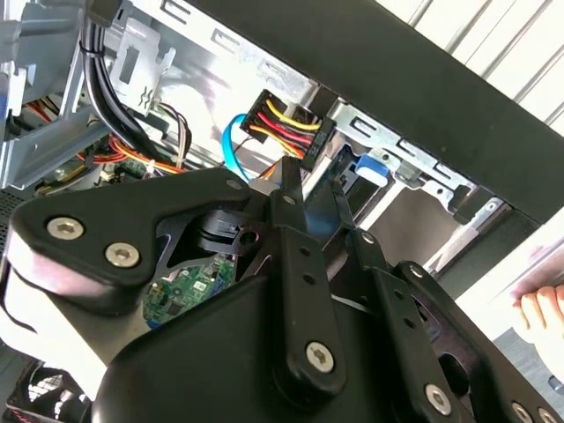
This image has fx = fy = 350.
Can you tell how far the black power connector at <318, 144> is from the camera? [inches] 5.9
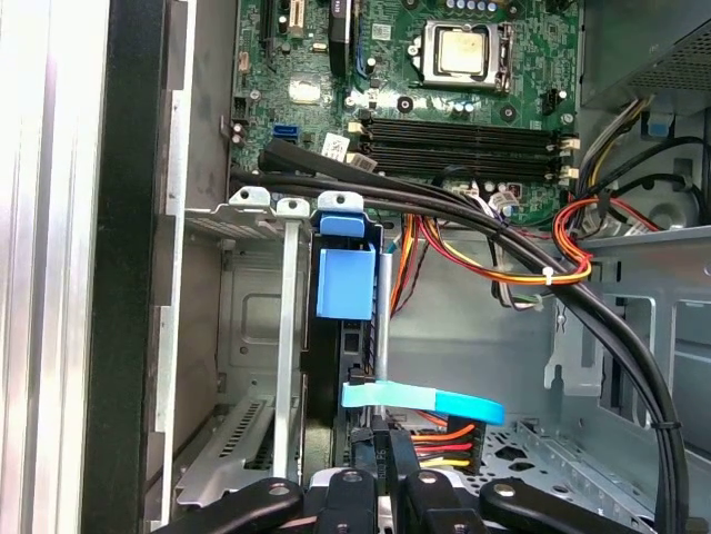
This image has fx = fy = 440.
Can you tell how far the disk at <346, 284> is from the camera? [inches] 6.6
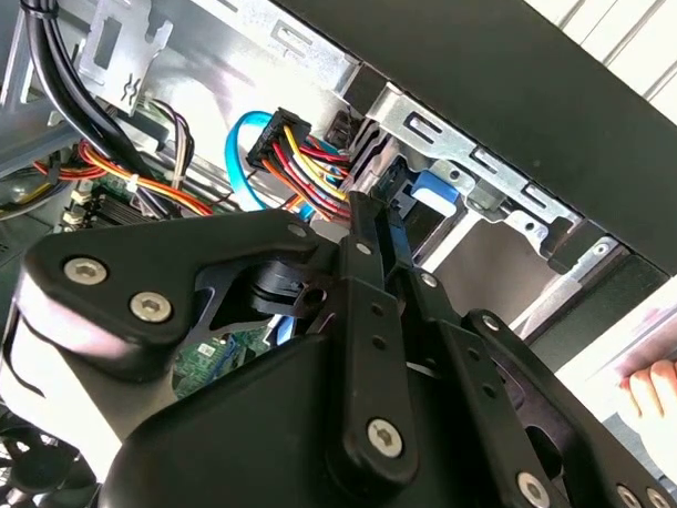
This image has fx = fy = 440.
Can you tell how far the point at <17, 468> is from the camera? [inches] 12.8
